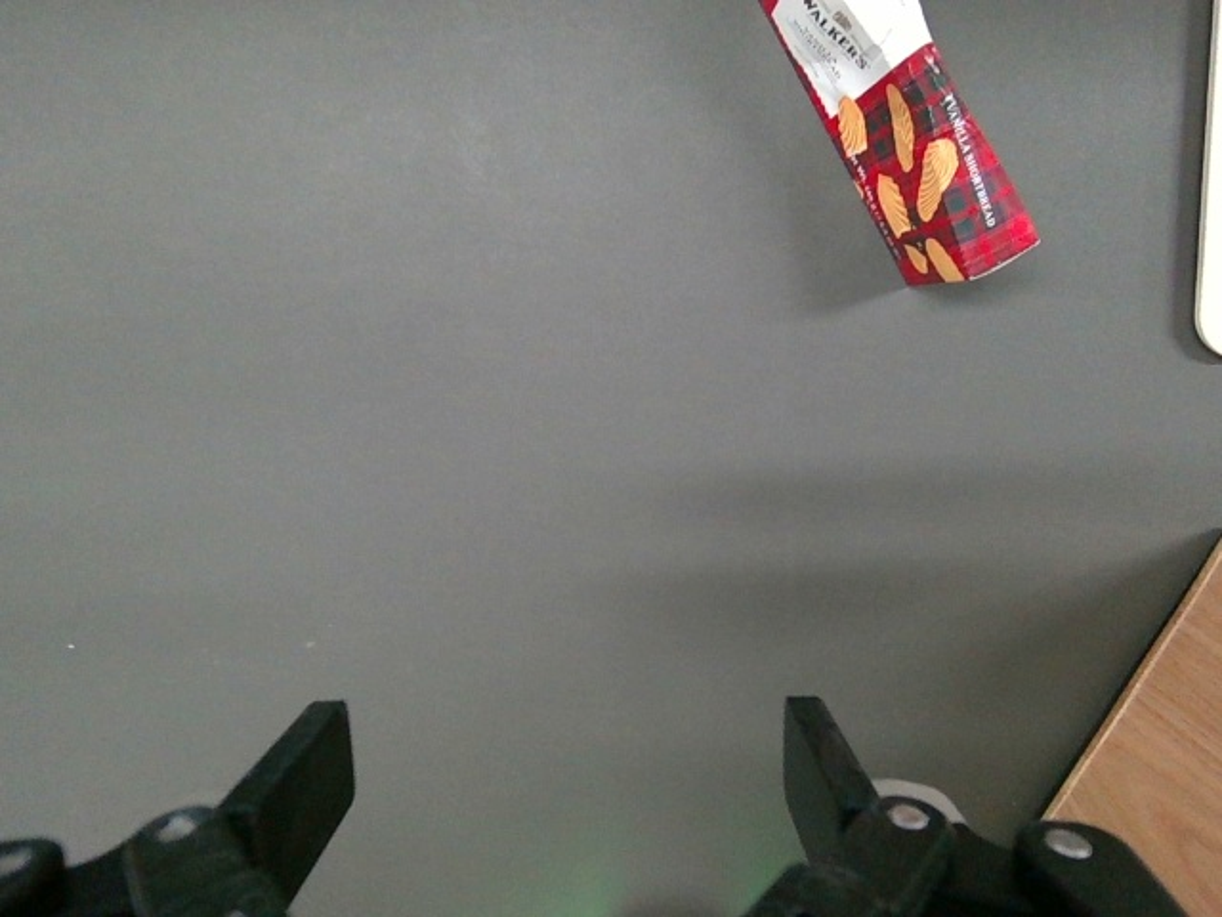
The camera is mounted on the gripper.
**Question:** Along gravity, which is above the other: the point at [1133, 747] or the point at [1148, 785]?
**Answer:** point at [1148, 785]

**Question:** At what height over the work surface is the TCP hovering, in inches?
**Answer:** 14.9

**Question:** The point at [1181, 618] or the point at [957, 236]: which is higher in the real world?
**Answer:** point at [957, 236]

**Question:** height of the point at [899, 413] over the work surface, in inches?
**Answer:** 0.0

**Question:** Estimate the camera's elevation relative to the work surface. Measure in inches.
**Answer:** 20.7

